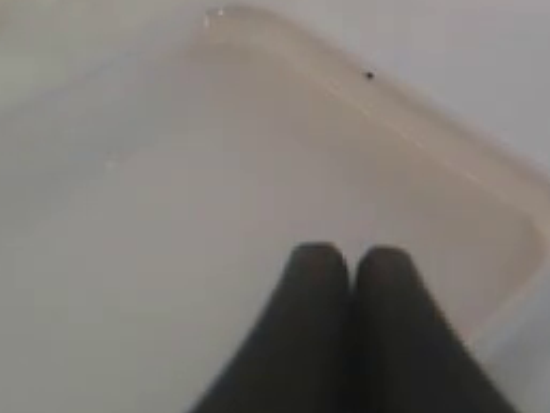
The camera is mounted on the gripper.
Input: What's the z-distance of the point at (212, 88) from the camera? Roughly is fine. Tell me briefly.
Output: 37 centimeters or so.
Input: Next, the distance between the point at (272, 262) and the point at (212, 88). Roughly is fine. Tell me briefly.
Output: Roughly 9 centimeters.
Input: Distance of the point at (480, 328) from camera < 60 centimeters?
Output: Yes
